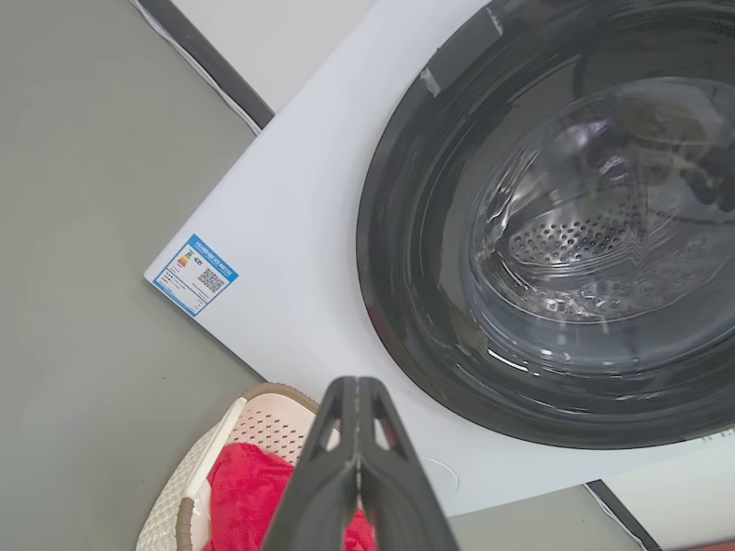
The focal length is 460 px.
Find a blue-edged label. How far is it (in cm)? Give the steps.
Position in the image: (197, 274)
Endpoints: (173, 257), (216, 296)
Size in the image = √((216 - 173)² + (296 - 257)²) = 58 px
True size ≈ 6.9 cm
Depth = focal length · true size / size in the image = 460 · 6.9 / 58 = 54.7 cm
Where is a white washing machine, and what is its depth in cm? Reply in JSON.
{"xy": [583, 213], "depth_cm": 44.6}
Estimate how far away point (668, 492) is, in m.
1.242
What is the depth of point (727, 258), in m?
0.429
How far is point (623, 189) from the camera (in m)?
0.424
